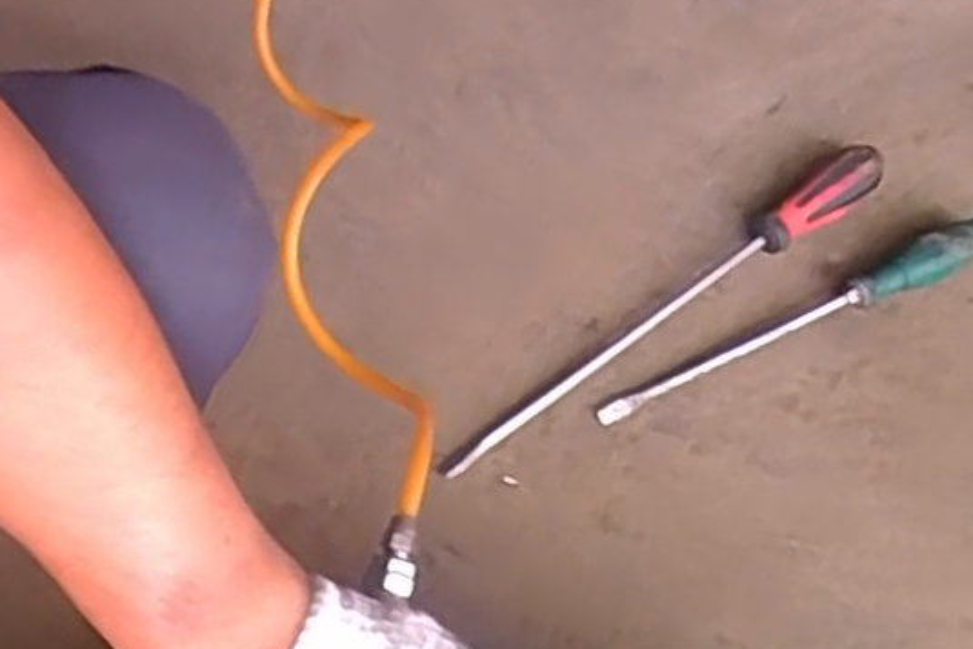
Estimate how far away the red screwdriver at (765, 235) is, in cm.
75.9
